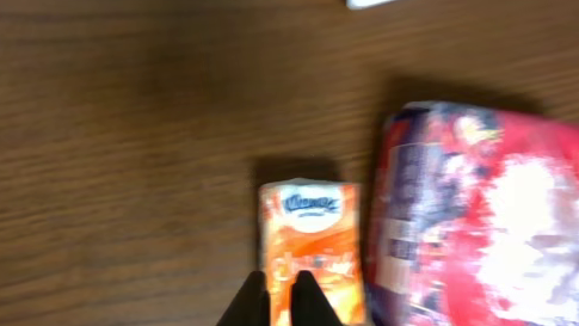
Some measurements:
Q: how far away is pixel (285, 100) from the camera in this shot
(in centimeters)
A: It's 23.4 centimeters away.
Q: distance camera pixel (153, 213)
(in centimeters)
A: About 21.3 centimeters from the camera.
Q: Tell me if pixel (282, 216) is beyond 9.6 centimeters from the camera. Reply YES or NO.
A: YES
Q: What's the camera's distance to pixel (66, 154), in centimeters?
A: Close to 20.8 centimeters.
